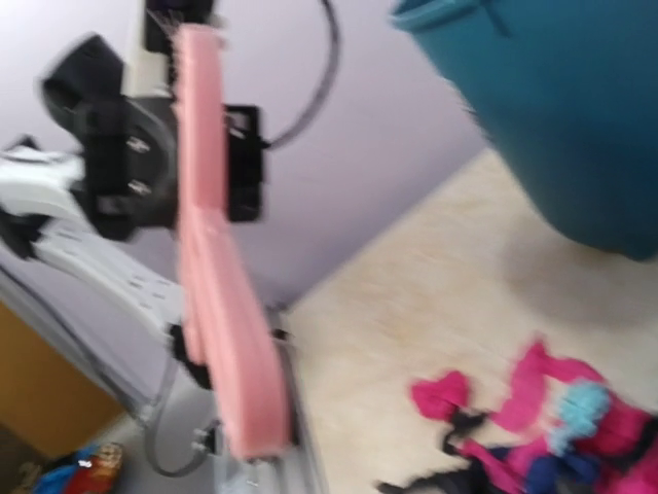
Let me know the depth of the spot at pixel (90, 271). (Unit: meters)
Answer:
0.546
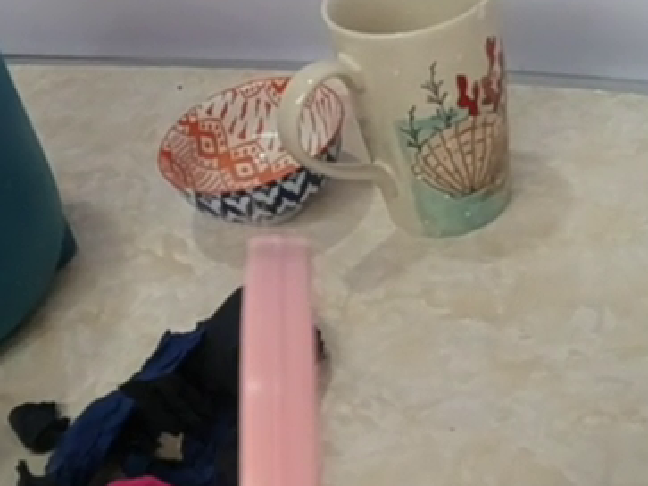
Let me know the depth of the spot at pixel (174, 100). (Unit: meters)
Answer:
0.722
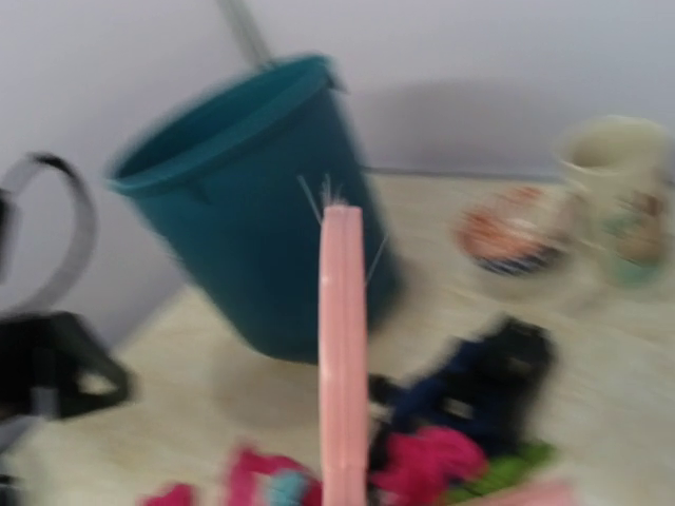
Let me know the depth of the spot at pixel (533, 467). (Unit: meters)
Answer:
0.364
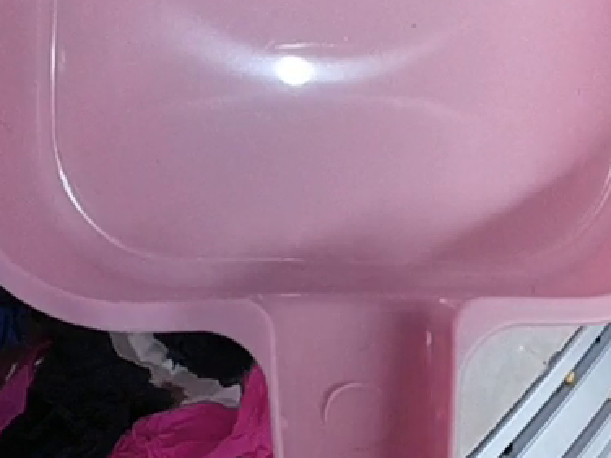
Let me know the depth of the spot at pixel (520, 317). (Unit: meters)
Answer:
0.069
